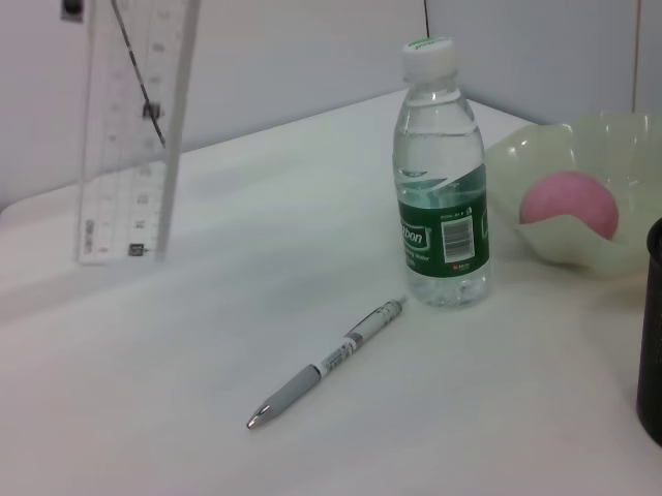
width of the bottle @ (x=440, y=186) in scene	5.7 centimetres
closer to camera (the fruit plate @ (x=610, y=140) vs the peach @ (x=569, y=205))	the peach
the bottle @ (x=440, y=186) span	18.1 centimetres
